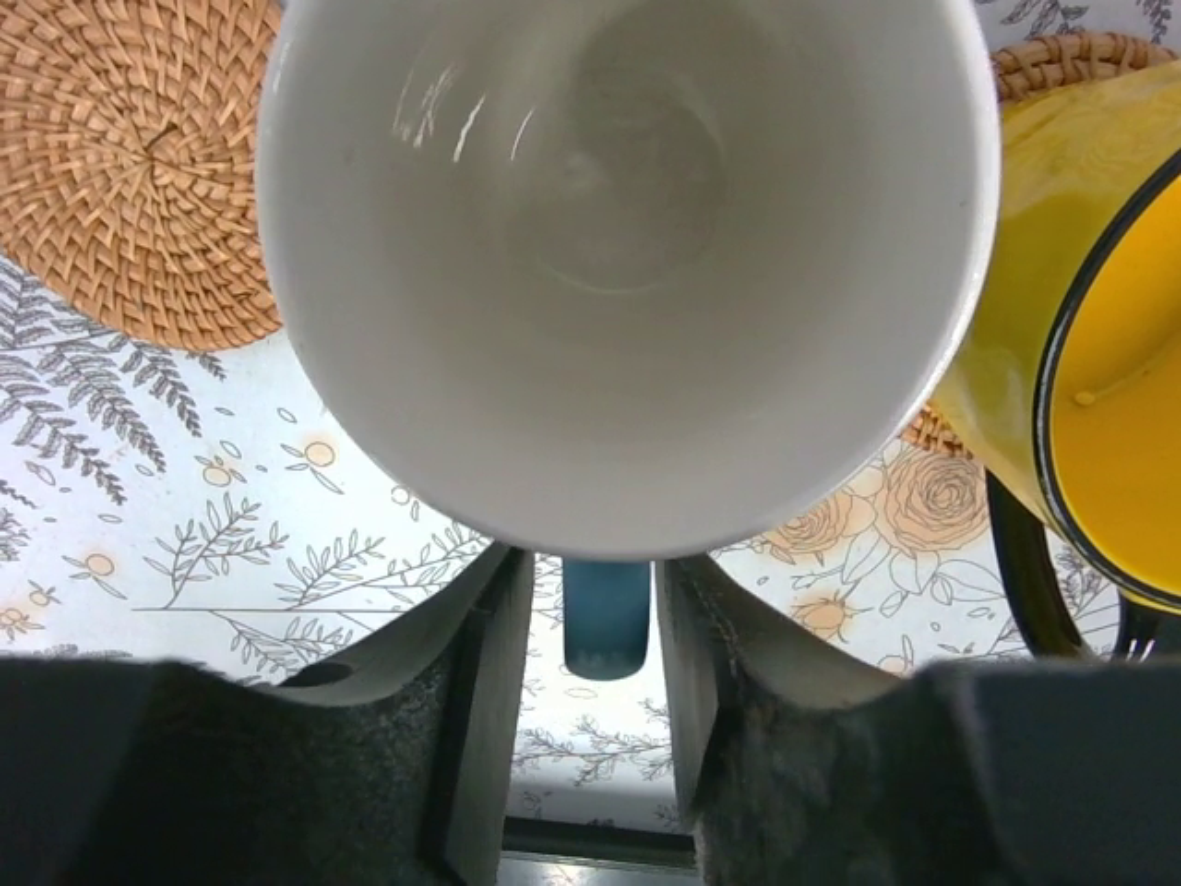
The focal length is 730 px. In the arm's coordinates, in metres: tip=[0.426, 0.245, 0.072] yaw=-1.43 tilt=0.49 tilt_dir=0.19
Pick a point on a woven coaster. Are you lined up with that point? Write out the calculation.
Woven coaster: pixel (130, 96)
Where the gripper would land: (593, 541)
Error right in the image ≈ -0.113 m
Error up in the image ≈ 0.088 m
Image right, in the arm's axes = (cos(yaw), sin(yaw)) = (cos(-1.43), sin(-1.43)) = (0.140, -0.990)
Image up, in the arm's axes = (-sin(yaw), cos(yaw)) = (0.990, 0.140)
Move = error right × image right + error up × image up = -0.113 × (0.140, -0.990) + 0.088 × (0.990, 0.140) = (0.071, 0.124) m
Target = tip + move = (0.426, 0.245) + (0.071, 0.124) = (0.497, 0.369) m
Length of the move = √(0.071² + 0.124²) = 0.143 m
Lined up (within 0.02 m)? 0.143 ≥ 0.02, so no
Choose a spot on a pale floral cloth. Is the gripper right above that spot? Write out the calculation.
Pale floral cloth: pixel (194, 515)
Where the gripper would land: (593, 541)
Error right in the image ≈ -0.127 m
Error up in the image ≈ -0.028 m (measured in the arm's xy plane; from this camera angle, the point appears above the landing spot)
Image right, in the arm's axes = (cos(yaw), sin(yaw)) = (cos(-1.43), sin(-1.43)) = (0.140, -0.990)
Image up, in the arm's axes = (-sin(yaw), cos(yaw)) = (0.990, 0.140)
Move = error right × image right + error up × image up = -0.127 × (0.140, -0.990) + (-0.028) × (0.990, 0.140) = (-0.045, 0.122) m
Target = tip + move = (0.426, 0.245) + (-0.045, 0.122) = (0.381, 0.367) m
Length of the move = √((-0.045)² + 0.122²) = 0.130 m
Lined up (within 0.02 m)? 0.130 ≥ 0.02, so no
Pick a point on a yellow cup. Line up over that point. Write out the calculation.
Yellow cup: pixel (1093, 395)
Where the gripper would land: (593, 541)
Error right in the image ≈ 0.127 m
Error up in the image ≈ 0.016 m
Image right, in the arm's axes = (cos(yaw), sin(yaw)) = (cos(-1.43), sin(-1.43)) = (0.140, -0.990)
Image up, in the arm's axes = (-sin(yaw), cos(yaw)) = (0.990, 0.140)
Move = error right × image right + error up × image up = 0.127 × (0.140, -0.990) + 0.016 × (0.990, 0.140) = (0.034, -0.123) m
Target = tip + move = (0.426, 0.245) + (0.034, -0.123) = (0.460, 0.122) m
Length of the move = √(0.034² + (-0.123)²) = 0.128 m
Lined up before moving (within 0.02 m)? 0.128 ≥ 0.02, so no
